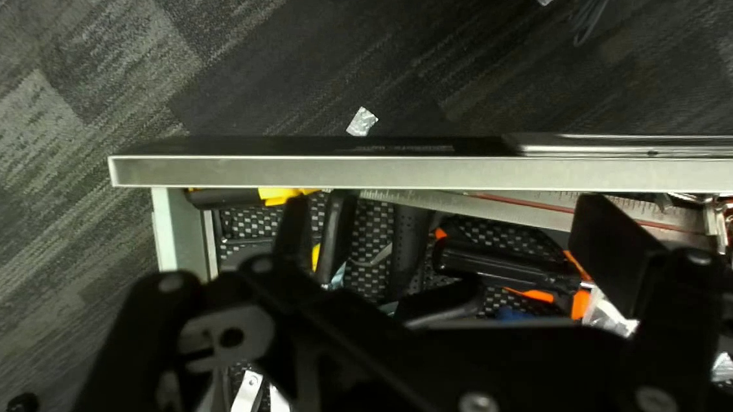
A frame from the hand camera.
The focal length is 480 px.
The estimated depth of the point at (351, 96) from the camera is 1.28 metres.
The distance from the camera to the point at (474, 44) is 1.20 metres.
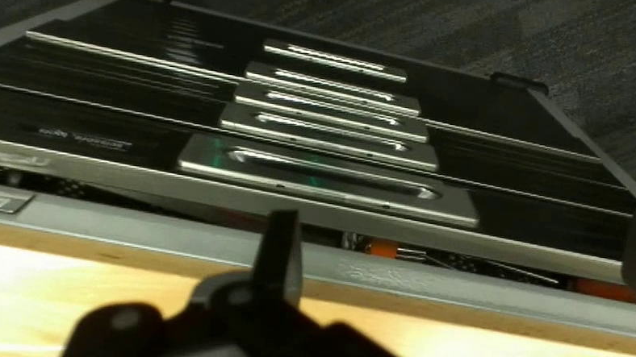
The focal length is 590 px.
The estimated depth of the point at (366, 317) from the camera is 0.34 metres.
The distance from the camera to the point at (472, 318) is 0.34 metres.
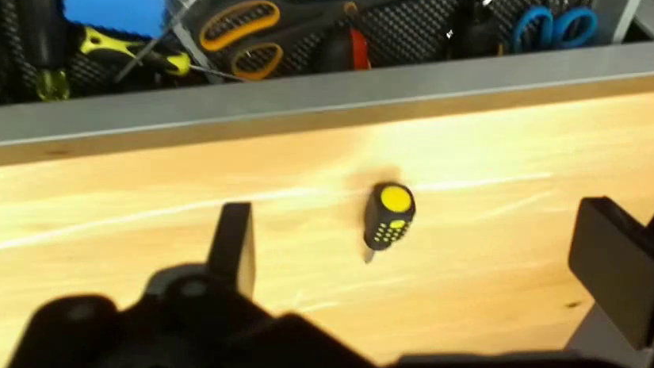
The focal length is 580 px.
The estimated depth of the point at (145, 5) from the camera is 0.40 metres.
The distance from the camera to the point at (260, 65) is 0.45 metres.
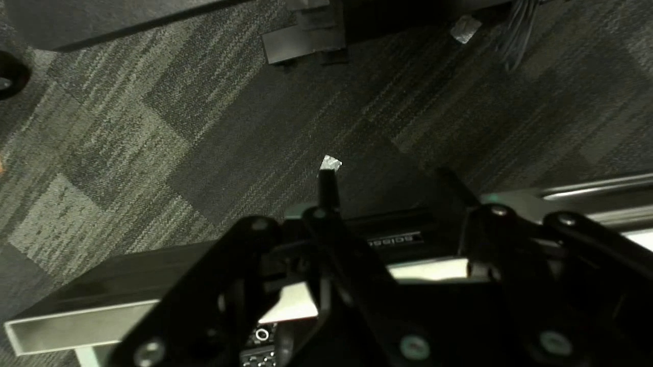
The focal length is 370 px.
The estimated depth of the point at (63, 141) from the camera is 1.31 metres.
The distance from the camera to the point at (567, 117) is 1.08 metres.
